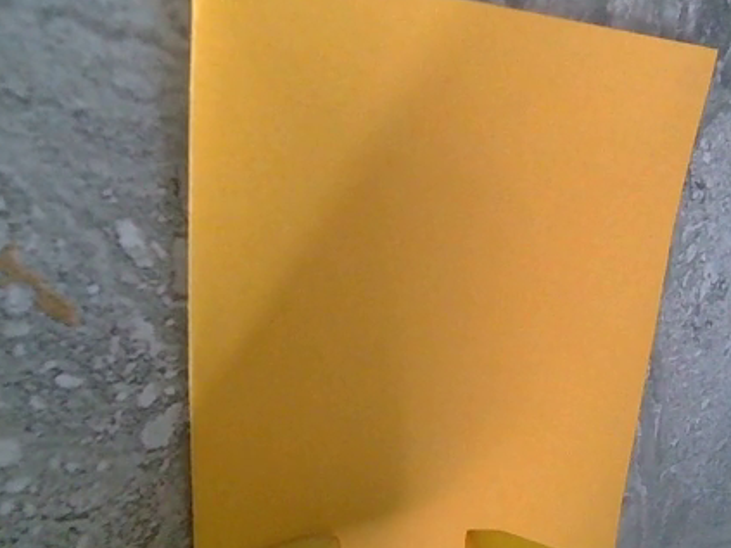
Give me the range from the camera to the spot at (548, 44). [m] 0.091 meters
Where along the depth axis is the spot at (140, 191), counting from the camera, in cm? 6.4 centimeters
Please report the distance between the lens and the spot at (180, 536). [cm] 7.5 centimeters
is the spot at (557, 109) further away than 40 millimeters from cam yes
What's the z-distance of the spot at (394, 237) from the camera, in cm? 8.2 centimeters
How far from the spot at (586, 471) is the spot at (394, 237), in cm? 7.2 centimeters
